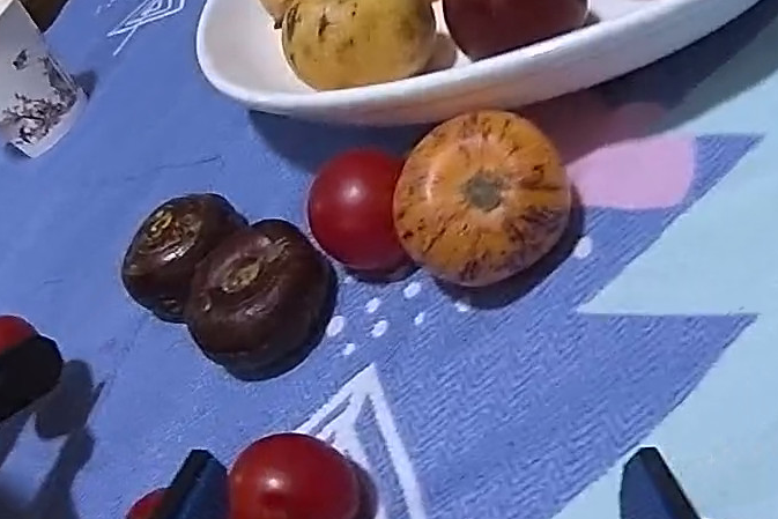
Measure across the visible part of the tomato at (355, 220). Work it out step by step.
Actual size ≈ 3.1 cm
Edges: (353, 149), (357, 270)
Apparent size = √((357 - 353)² + (270 - 149)²) = 121 px
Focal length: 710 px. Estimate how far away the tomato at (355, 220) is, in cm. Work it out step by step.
Distance = focal length · actual size / apparent size = 710 · 3.1 / 121 = 18.2 cm
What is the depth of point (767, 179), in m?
0.152
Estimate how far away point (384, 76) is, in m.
0.198
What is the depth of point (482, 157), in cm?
15.4
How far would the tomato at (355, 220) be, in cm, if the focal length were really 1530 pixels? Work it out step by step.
Distance = focal length · actual size / apparent size = 1530 · 3.1 / 121 = 39.2 cm
